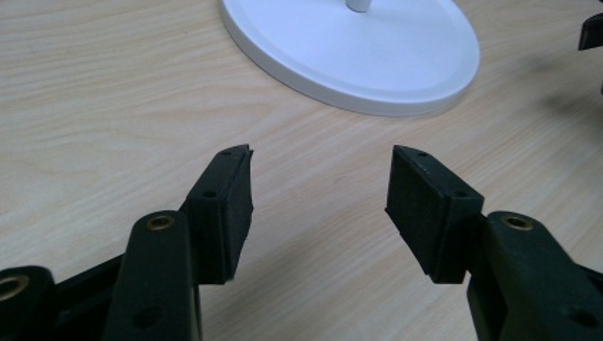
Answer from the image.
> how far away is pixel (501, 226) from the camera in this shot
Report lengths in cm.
About 6.9cm.
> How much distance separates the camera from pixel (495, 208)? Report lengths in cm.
About 17.9cm.
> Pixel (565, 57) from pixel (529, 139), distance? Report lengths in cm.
About 15.1cm.
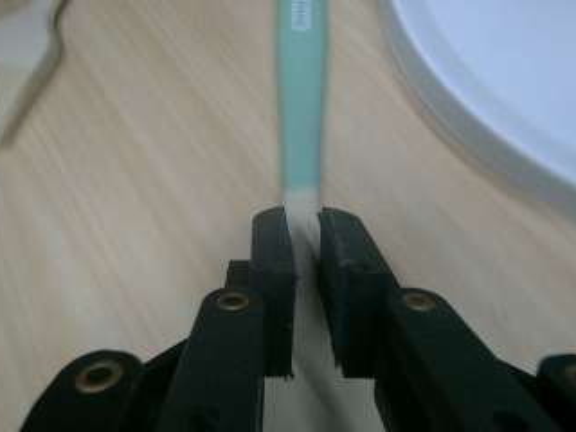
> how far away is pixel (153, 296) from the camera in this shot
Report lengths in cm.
About 11.2cm.
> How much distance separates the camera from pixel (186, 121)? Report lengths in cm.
About 13.3cm.
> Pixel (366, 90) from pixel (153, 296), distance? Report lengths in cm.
About 9.7cm.
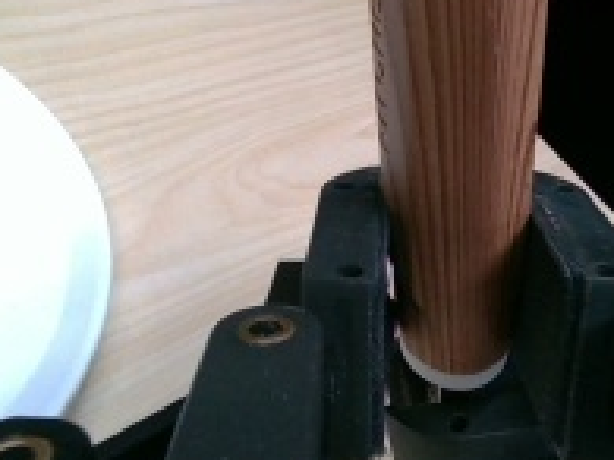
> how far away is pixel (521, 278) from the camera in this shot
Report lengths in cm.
About 9.4cm.
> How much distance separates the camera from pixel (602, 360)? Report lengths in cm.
About 7.7cm.
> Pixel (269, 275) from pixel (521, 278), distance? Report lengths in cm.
About 18.4cm.
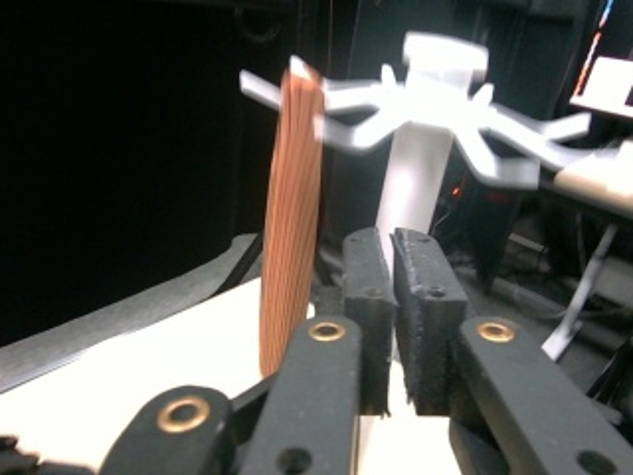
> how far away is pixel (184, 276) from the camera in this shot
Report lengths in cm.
About 174.5cm.
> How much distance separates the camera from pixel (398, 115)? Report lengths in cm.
About 12.5cm.
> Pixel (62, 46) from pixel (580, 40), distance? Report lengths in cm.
About 150.3cm.
